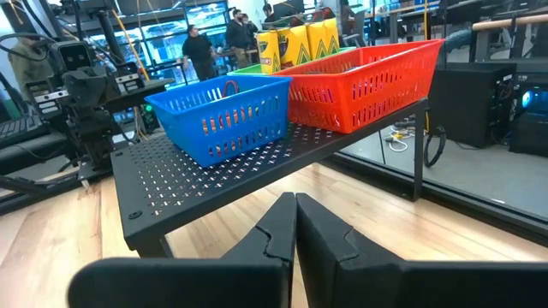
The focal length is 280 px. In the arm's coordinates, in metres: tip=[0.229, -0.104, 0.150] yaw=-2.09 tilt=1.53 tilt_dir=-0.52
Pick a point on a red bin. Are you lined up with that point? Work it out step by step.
Red bin: pixel (368, 73)
Spot straight below the gripper: below the image
Offset right in the image: about 0.074 m
Offset up in the image: about 0.143 m
Image right, in the arm's axes = (cos(yaw), sin(yaw)) = (cos(-2.09), sin(-2.09)) = (-0.496, -0.868)
Image up, in the arm's axes = (-sin(yaw), cos(yaw)) = (0.868, -0.496)
Move = offset right * image right + offset up * image up = 0.074 * (-0.496, -0.868) + 0.143 * (0.868, -0.496) = (0.087, -0.135) m
Target = tip + move = (0.229, -0.104) + (0.087, -0.135) = (0.316, -0.239) m
Distance to move = sqrt(0.087^2 + (-0.135)^2) = 0.161 m
Lined up (within 0.02 m)? 0.161 >= 0.02, so no
